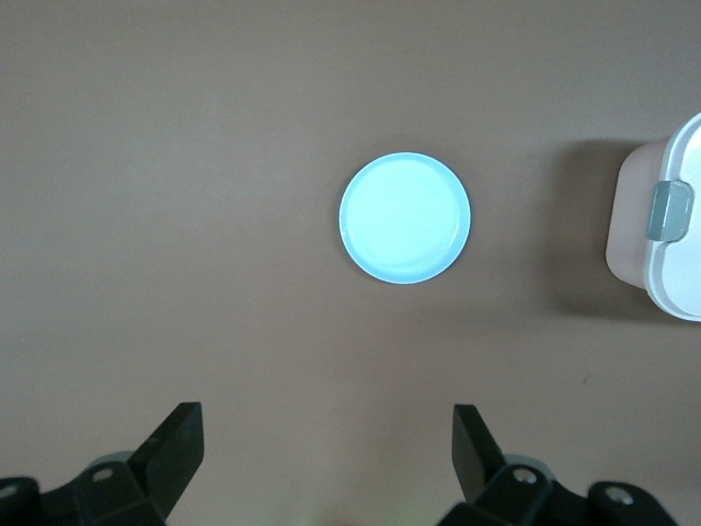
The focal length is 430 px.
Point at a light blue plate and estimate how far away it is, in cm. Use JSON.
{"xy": [405, 216], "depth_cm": 61.6}
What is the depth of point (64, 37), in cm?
60.2
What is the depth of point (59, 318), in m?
0.66
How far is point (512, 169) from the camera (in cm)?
60.8
